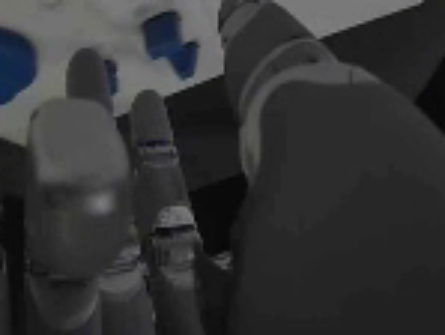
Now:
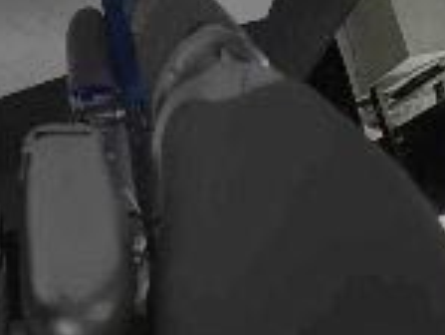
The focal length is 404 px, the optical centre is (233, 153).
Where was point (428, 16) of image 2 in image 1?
out of view
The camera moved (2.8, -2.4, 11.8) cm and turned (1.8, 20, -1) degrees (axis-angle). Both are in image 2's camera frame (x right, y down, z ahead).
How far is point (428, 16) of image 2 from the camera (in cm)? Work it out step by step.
Match in image 1: out of view, so can't triangulate
Depth: about 145.0 cm
